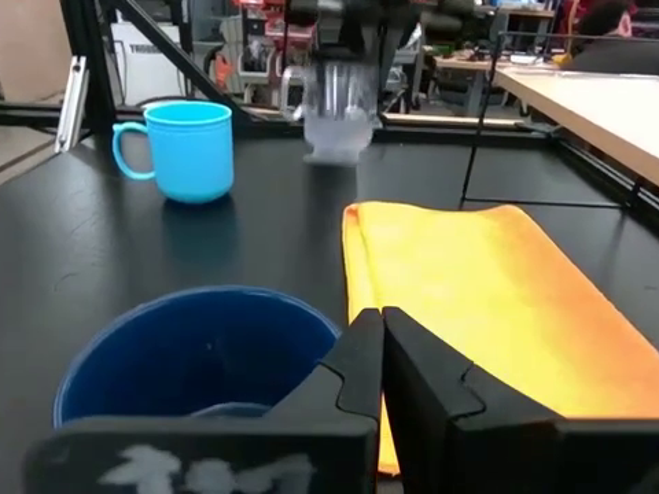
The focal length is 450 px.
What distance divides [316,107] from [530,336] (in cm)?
31.2

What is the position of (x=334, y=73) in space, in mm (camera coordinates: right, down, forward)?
(5, -181, 458)

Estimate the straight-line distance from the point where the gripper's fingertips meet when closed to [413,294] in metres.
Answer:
0.25

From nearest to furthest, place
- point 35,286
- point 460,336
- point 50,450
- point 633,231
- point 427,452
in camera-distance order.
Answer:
point 50,450 < point 427,452 < point 460,336 < point 35,286 < point 633,231

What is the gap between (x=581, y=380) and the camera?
0.28 m

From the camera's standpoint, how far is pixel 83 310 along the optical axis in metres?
0.33

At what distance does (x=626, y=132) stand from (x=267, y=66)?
8.707 ft

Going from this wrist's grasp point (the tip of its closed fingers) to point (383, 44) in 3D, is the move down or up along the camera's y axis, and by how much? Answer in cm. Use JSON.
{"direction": "up", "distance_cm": 22.2}

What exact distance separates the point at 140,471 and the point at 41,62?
4279 millimetres

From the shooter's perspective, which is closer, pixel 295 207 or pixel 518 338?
pixel 518 338

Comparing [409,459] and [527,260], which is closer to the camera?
[409,459]

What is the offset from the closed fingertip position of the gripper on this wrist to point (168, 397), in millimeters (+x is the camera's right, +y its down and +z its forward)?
(-95, 58, 117)

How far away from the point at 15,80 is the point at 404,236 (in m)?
3.87

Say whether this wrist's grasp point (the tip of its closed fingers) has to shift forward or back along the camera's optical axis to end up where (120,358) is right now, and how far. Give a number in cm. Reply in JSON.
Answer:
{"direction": "forward", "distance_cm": 8.2}

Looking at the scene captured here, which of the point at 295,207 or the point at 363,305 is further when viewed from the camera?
the point at 295,207

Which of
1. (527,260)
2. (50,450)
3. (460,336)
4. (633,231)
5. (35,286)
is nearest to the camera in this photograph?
(50,450)

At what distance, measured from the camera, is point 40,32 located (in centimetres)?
335.9

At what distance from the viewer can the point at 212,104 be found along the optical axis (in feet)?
1.62

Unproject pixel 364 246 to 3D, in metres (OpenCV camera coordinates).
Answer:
(0.033, -0.001, 0.408)

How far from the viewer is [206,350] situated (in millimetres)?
228

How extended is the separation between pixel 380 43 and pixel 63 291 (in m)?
0.37

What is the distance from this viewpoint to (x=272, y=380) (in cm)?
24.4

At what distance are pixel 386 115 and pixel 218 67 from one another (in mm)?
2634

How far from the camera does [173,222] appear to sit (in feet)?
1.48

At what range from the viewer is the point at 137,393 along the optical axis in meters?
0.21

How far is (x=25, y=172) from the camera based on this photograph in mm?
546

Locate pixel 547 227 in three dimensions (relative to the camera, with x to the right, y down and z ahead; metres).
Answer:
(0.237, -0.022, 0.474)
